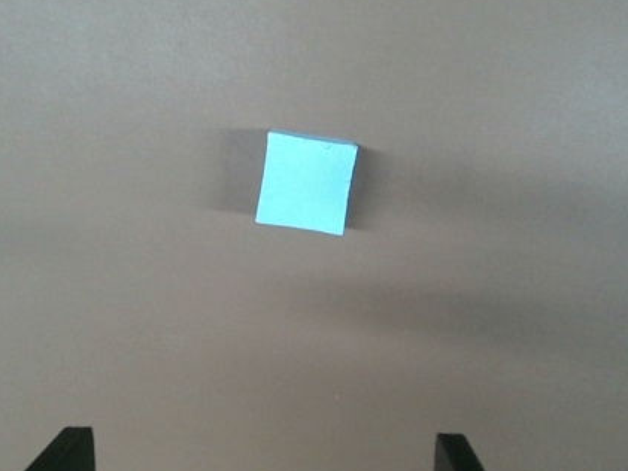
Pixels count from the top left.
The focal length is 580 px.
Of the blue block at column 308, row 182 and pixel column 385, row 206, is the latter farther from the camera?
Yes
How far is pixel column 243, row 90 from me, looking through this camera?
Pixel column 243, row 90 has a depth from the camera of 42.3 centimeters.
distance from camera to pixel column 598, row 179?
Relative to the camera, pixel column 598, row 179 sits at a depth of 43.6 centimeters.
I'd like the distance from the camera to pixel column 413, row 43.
Pixel column 413, row 43 appears at a camera distance of 41.7 centimeters.
